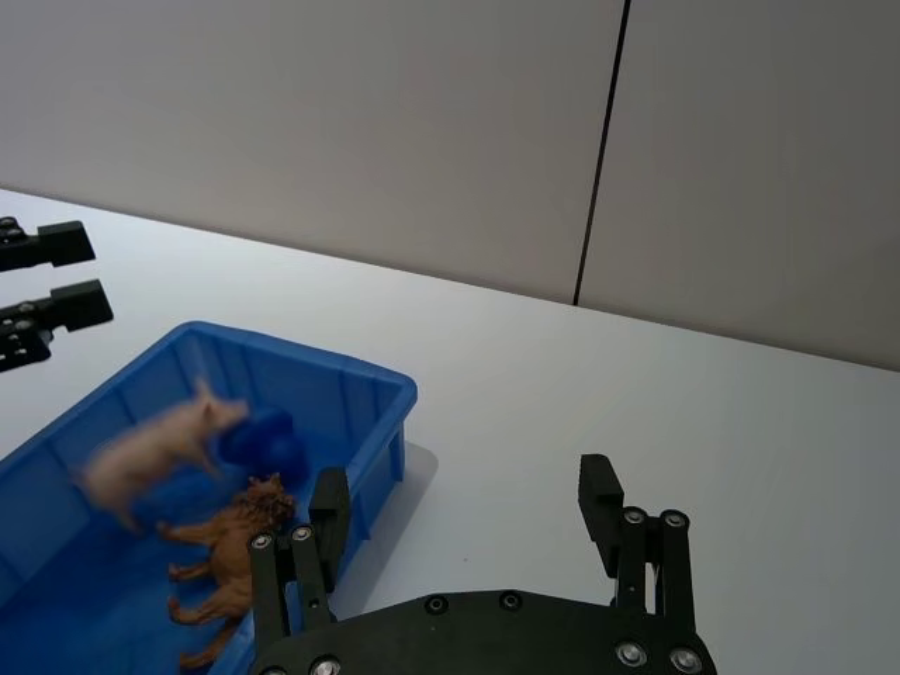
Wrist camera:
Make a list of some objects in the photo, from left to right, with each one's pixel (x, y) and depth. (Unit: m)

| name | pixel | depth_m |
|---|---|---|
| blue plastic object | [83, 594] | 0.301 |
| pink pig figurine | [125, 467] | 0.300 |
| brown lion figurine | [265, 505] | 0.315 |

